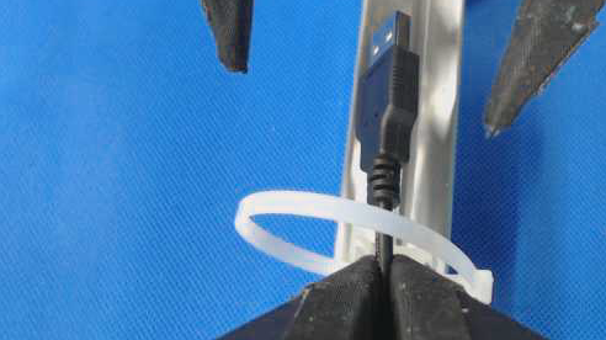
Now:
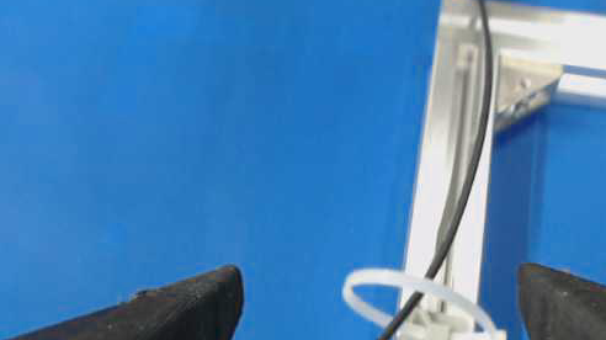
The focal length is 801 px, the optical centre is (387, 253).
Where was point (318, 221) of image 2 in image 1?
[225, 119]
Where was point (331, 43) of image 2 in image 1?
out of view
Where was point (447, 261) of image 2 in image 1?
[404, 168]
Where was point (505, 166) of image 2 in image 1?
[483, 31]
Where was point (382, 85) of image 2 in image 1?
out of view
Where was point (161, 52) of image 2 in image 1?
out of view
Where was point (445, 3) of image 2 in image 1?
out of view
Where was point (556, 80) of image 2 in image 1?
out of view
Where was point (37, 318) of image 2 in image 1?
out of view
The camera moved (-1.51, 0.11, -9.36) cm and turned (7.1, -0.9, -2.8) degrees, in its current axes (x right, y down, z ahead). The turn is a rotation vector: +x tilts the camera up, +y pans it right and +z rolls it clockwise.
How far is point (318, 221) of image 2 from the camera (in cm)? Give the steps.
Match in image 1: (225, 119)
Lens distortion: small
Corrected for the turn = (225, 119) rotated by (-7.1, 0.9, 2.8) degrees = (244, 212)
Shift in x = 244 - 318 = -74 px
Pixels from centre = 244 - 387 = -143 px
Depth = (focal length · move right - pixels from centre · move ahead) / shift = (801 · (-1.51) - (-143) · (-9.36)) / (-74) = (-1209.51 - 1338.48) / (-74) = -2547.99 / (-74) = 34.4 cm
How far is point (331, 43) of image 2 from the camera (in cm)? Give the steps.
Match in image 1: out of view, so can't triangulate
Estimated depth ≈ 39.3 cm
